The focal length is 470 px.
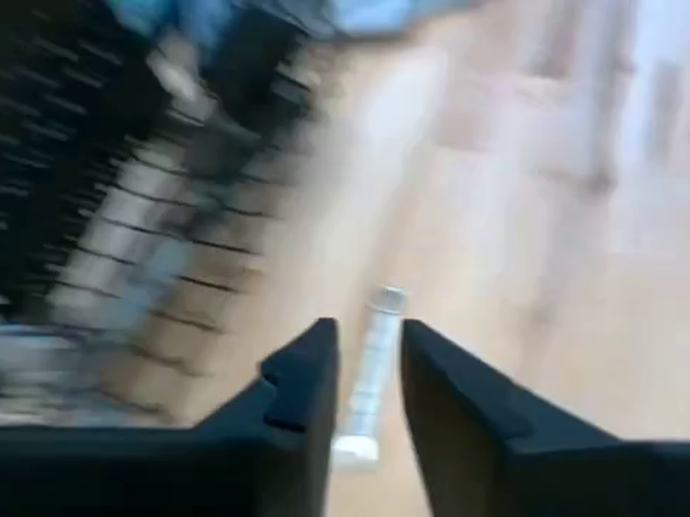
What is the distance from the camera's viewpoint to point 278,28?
1.083 ft

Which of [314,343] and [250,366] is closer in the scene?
[314,343]

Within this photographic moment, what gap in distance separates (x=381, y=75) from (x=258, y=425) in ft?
1.367

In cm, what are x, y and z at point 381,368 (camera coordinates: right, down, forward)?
(2.4, 7.3, 31.1)

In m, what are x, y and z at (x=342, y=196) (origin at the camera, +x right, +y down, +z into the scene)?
(-0.002, -0.050, 0.378)

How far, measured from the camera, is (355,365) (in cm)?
31.4

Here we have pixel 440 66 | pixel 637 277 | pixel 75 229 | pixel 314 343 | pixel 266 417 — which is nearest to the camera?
pixel 266 417

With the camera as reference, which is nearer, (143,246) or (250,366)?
(250,366)

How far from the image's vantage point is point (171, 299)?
36.9 cm

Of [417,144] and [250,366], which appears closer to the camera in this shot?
[250,366]

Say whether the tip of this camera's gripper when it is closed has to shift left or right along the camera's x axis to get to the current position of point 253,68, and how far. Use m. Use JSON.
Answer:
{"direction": "left", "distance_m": 0.068}

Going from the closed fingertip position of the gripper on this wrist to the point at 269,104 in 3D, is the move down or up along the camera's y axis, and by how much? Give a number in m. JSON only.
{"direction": "up", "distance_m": 0.137}

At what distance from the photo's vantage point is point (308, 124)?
1.379 ft

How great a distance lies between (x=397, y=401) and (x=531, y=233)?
0.148m

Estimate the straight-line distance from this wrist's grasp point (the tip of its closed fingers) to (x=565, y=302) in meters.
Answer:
0.239

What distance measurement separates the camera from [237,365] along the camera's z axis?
0.332 meters

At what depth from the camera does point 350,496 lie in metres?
0.279

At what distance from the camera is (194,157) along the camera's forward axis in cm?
39.0

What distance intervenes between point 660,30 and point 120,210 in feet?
1.518

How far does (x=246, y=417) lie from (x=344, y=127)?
0.374 m

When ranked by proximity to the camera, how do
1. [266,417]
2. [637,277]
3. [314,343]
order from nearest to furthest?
[266,417]
[314,343]
[637,277]

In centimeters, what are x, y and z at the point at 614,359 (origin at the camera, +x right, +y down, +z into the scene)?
(15.9, 6.0, 28.4)

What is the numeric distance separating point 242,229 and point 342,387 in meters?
0.158

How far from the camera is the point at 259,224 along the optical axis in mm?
383

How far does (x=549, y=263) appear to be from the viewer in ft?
1.044

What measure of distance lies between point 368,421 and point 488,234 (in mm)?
153

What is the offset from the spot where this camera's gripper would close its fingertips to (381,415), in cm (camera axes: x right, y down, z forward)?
(2.1, 8.0, 18.7)
